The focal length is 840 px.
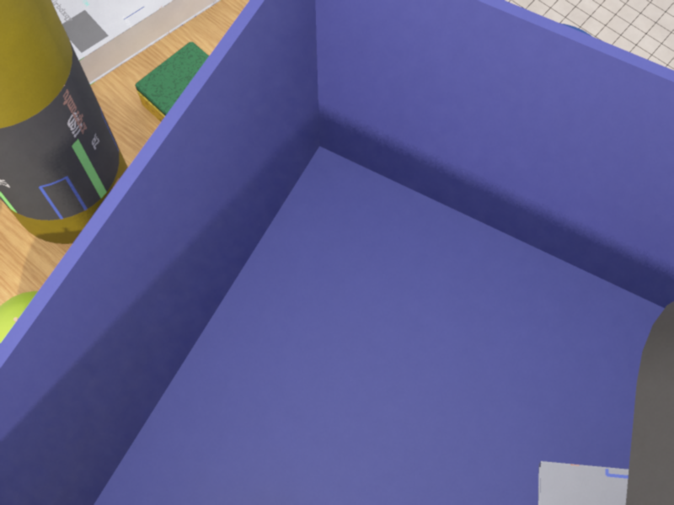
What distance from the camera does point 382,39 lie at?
0.482 meters

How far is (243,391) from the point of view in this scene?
55.8cm

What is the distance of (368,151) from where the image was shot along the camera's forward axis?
23.71 inches

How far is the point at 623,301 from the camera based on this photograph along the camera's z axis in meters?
0.585

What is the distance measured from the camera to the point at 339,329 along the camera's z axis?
0.576 m

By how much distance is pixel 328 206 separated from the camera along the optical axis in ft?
2.012

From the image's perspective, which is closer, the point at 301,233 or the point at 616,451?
the point at 616,451

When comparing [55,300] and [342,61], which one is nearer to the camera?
[55,300]

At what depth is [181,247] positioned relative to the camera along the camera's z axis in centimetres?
46.6

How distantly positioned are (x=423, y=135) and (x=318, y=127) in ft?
0.304

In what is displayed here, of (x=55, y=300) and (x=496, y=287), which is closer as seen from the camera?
(x=55, y=300)

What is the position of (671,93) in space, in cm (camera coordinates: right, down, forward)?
(16.2, -7.7, 40.5)

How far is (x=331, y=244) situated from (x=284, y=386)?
109 millimetres

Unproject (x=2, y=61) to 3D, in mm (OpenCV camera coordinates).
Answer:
(-168, -96, 420)

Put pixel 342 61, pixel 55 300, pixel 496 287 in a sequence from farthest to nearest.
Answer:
pixel 496 287 > pixel 342 61 > pixel 55 300

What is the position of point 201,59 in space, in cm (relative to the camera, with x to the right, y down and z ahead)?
(-10.2, -14.7, 63.5)

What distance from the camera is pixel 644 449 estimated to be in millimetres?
265

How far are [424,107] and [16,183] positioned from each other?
25.7cm

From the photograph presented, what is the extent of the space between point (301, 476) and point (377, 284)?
0.464ft

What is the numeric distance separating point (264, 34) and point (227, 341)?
0.224 m

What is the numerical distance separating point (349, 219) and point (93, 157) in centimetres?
18.4

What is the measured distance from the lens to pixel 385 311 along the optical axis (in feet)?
1.907

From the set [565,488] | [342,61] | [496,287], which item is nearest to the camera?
[565,488]
